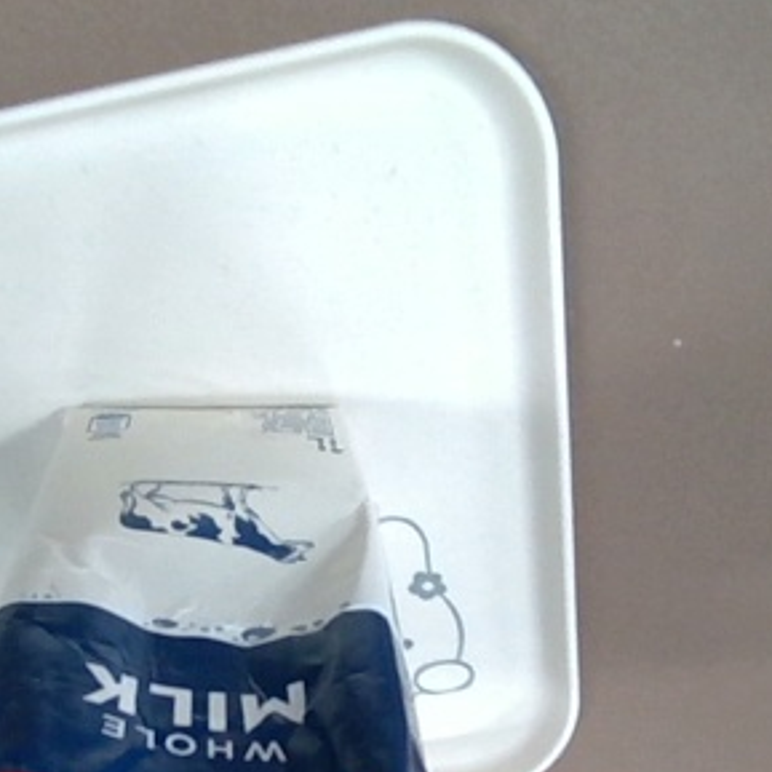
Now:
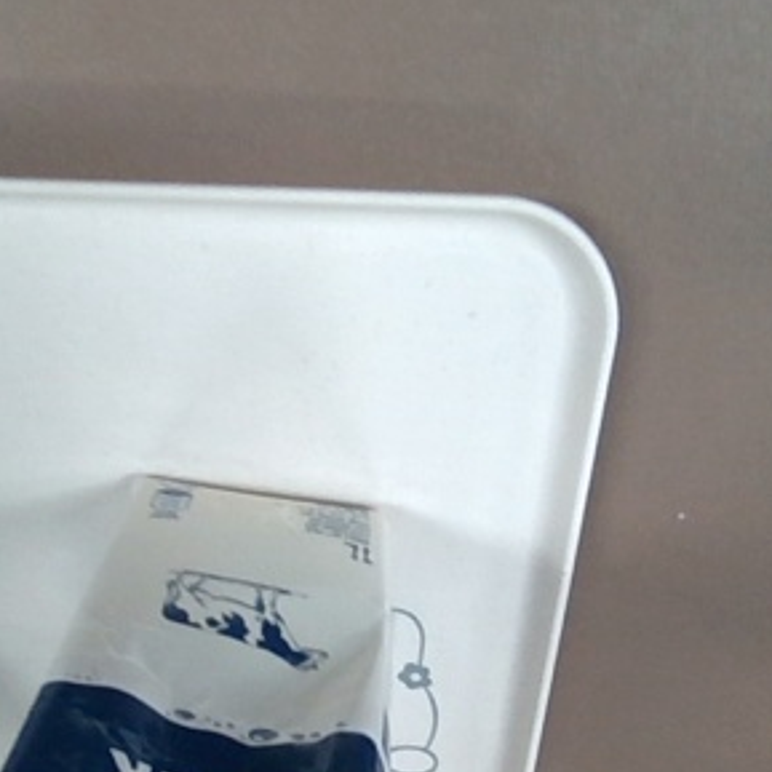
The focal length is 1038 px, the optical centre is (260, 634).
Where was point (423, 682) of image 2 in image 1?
[437, 590]
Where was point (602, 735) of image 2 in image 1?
[643, 602]
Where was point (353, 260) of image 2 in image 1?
[247, 141]
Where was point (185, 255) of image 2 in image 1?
[65, 181]
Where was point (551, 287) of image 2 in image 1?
[471, 116]
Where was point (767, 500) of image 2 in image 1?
[768, 300]
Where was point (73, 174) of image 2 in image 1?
out of view
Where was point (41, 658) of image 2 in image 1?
hidden
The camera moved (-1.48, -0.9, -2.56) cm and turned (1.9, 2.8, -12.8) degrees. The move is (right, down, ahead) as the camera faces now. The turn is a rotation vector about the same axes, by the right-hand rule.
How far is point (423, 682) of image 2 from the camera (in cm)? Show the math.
Match in image 1: (437, 590)
Lens distortion: small
Corrected for the turn = (437, 590) rotated by (-1.9, -2.8, 12.8) degrees = (387, 659)
Parallax in x = 387 - 423 = -36 px
Pixels from centre = 387 - 260 = 127 px
Depth = (focal length * move right - pixels from centre * move ahead) / parallax = (1038 * (-1.48) - 127 * (-2.56)) / (-36) = (-1536.24 - (-325.12)) / (-36) = -1211.12 / (-36) = 33.6 cm
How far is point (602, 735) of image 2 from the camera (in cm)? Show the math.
Match in image 1: (643, 602)
Lens distortion: small
Corrected for the turn = (643, 602) rotated by (-1.9, -2.8, 12.8) degrees = (581, 715)
Parallax in x = 581 - 602 = -21 px
Pixels from centre = 581 - 260 = 321 px
Depth = (focal length * move right - pixels from centre * move ahead) / parallax = (1038 * (-1.48) - 321 * (-2.56)) / (-21) = (-1536.24 - (-821.76)) / (-21) = -714.48 / (-21) = 34.0 cm
